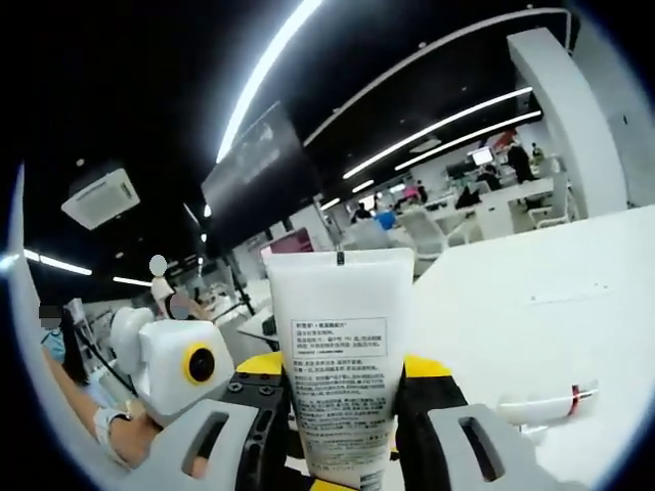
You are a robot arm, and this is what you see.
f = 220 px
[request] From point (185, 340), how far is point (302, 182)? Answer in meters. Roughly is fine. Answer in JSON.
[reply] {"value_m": 0.5}
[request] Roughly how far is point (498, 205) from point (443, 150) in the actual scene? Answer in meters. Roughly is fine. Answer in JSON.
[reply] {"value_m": 3.6}
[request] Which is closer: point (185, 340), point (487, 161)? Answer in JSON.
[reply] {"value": "point (185, 340)"}
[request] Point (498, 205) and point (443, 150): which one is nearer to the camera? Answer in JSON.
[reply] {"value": "point (498, 205)"}
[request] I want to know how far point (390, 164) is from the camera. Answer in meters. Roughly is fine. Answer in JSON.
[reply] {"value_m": 5.1}
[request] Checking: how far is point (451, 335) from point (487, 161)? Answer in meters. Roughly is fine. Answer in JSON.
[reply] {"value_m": 4.8}
